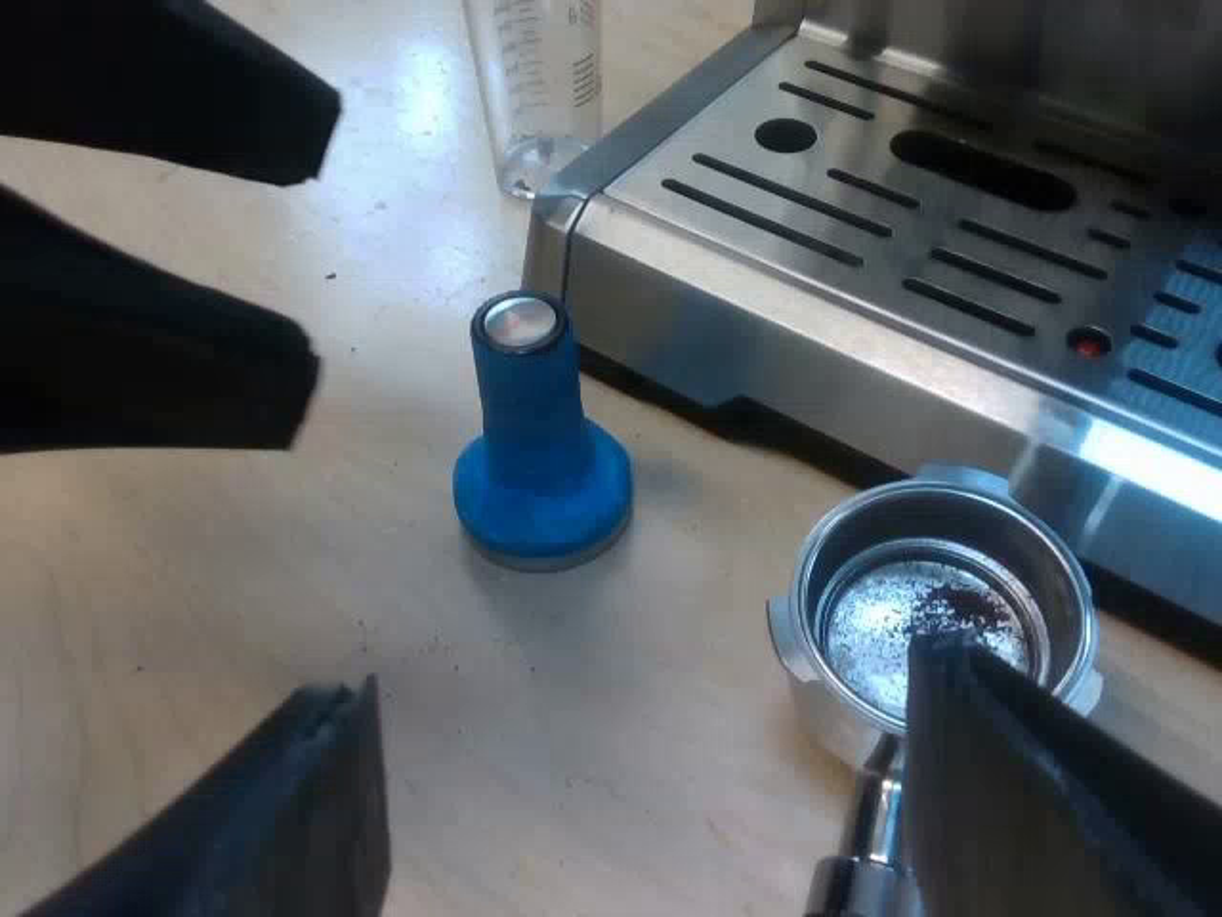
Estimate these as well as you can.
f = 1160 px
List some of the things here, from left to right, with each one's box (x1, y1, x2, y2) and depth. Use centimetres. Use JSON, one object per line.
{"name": "blue coffee tamper", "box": [453, 290, 632, 571], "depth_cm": 31.3}
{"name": "clear plastic measuring cup", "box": [464, 0, 601, 199], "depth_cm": 39.3}
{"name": "silver espresso machine", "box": [525, 0, 1222, 625], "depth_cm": 32.3}

